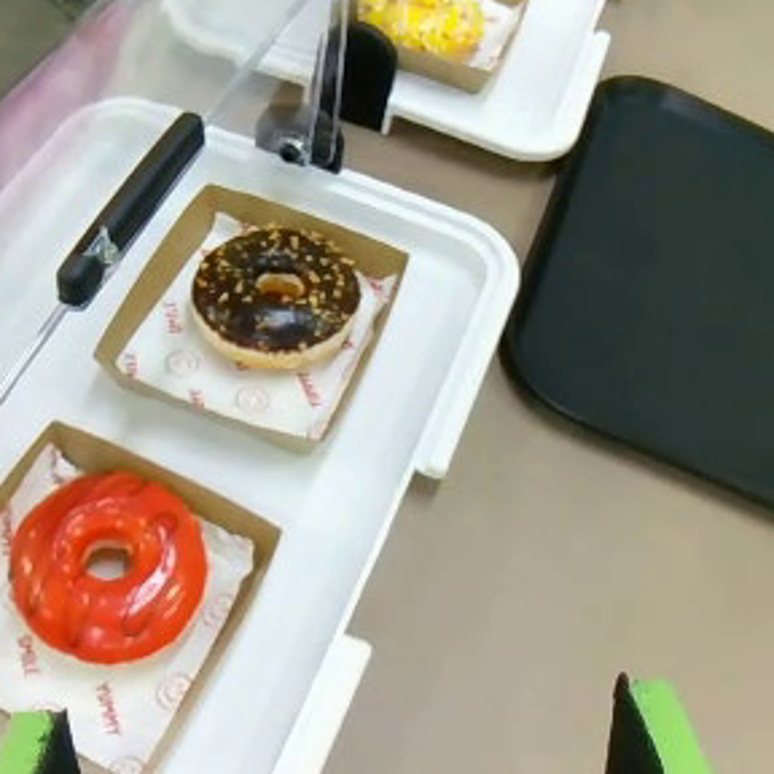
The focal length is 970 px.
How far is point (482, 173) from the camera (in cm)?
63.6
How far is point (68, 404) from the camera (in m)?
0.52
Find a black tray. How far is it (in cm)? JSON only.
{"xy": [708, 305], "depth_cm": 59.3}
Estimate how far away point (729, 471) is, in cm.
52.8
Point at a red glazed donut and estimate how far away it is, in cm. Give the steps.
Position in the image: (98, 619)
Opposite edges: (12, 568), (205, 568)
Size in pixels = 205 - 12 = 193 px
Physical size ≈ 8.8 cm
Distance from the camera = focal length * physical size / size in pixels = 970 * 8.8 / 193 = 44.2 cm
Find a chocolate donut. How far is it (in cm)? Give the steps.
Position in the image: (272, 291)
Opposite edges: (192, 298), (358, 298)
Size in pixels = 358 - 192 = 166 px
Physical size ≈ 9.2 cm
Distance from the camera = focal length * physical size / size in pixels = 970 * 9.2 / 166 = 53.8 cm
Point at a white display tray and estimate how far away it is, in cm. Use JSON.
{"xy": [528, 114], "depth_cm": 66.4}
